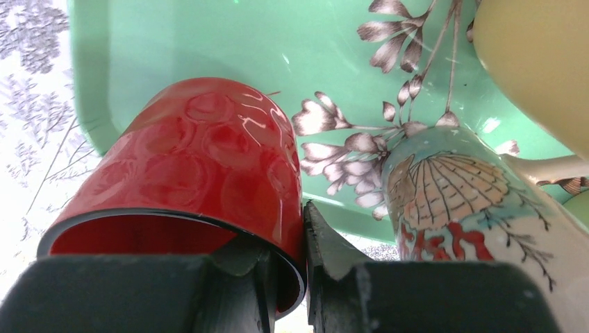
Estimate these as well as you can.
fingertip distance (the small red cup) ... 7 centimeters
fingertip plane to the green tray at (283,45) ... 8 centimeters
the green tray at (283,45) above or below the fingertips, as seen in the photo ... above
